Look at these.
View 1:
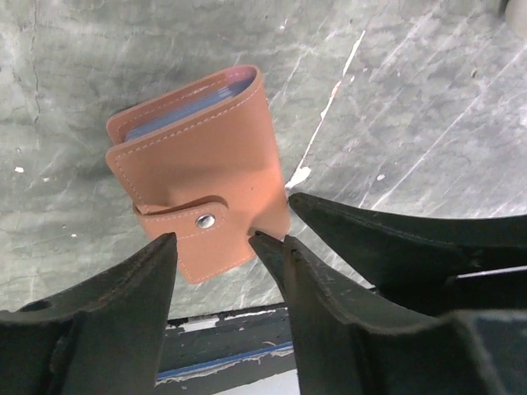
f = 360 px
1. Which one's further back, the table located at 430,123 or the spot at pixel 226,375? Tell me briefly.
The spot at pixel 226,375 is further away.
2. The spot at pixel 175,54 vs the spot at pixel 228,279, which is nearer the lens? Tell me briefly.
The spot at pixel 175,54 is closest.
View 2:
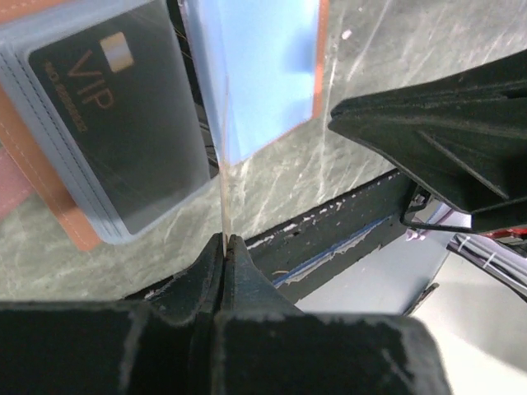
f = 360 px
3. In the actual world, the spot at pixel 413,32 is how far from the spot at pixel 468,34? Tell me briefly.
Estimated: 9.8 centimeters.
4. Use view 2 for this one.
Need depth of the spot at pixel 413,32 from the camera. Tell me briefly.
Its depth is about 26.1 centimeters.
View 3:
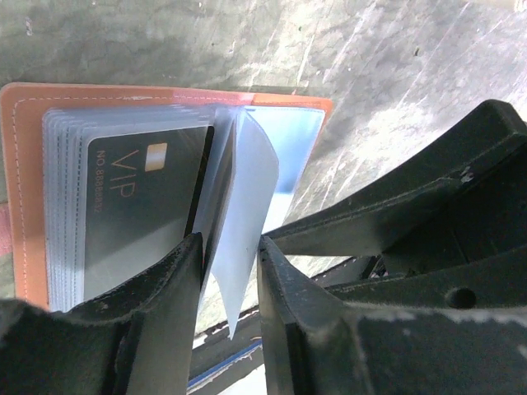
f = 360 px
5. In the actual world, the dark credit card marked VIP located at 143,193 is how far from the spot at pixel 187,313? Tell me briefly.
Around 5.1 centimeters, point to point.
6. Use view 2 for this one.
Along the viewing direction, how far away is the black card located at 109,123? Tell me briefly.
12.4 centimeters.
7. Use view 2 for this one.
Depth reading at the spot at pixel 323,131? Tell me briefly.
24.9 centimeters or so.
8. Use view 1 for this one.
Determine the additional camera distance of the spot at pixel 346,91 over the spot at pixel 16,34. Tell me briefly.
I'd say 9.1 centimeters.
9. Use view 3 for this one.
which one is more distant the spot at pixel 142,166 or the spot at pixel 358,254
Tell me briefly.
The spot at pixel 358,254, by depth.
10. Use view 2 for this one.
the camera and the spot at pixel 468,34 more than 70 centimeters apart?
no
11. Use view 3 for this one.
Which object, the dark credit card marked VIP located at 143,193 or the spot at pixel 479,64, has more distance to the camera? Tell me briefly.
The spot at pixel 479,64 sits farther back.
